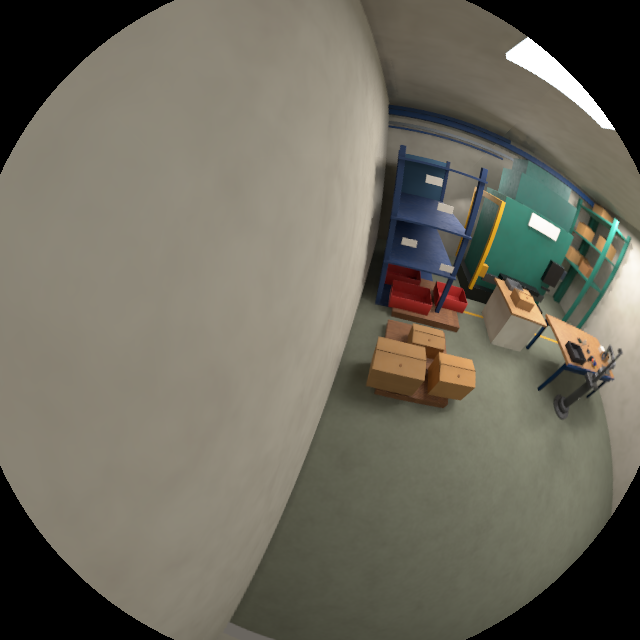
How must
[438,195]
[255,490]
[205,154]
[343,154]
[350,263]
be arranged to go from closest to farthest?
[205,154] → [255,490] → [343,154] → [350,263] → [438,195]

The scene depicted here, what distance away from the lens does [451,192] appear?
365.9 cm

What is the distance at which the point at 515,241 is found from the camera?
2.460 meters

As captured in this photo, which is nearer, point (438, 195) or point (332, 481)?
point (332, 481)

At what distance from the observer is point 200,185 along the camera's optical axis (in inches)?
8.22

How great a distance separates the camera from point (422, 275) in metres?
3.925

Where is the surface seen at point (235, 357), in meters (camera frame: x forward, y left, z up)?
(0.402, 0.171, -0.076)

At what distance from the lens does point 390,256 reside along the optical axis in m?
2.850

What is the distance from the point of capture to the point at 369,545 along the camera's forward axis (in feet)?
3.628

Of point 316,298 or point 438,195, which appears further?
point 438,195

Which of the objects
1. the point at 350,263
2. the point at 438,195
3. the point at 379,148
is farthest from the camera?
the point at 438,195

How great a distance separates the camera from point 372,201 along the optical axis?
7.614ft

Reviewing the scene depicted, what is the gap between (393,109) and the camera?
8.460 ft

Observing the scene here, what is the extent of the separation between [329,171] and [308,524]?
2512mm

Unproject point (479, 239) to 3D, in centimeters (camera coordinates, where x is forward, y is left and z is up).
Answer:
(322.3, -323.1, 163.1)

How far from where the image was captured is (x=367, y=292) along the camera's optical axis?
3.581 metres

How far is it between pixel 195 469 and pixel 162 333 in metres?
0.297

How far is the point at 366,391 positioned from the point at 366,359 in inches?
17.84

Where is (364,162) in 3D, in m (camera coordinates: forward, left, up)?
(1.265, -0.335, 1.187)

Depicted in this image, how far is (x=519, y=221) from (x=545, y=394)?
295.9cm

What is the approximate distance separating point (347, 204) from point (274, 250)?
0.801 metres

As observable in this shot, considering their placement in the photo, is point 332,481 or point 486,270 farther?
point 486,270

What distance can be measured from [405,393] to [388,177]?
181.51 inches
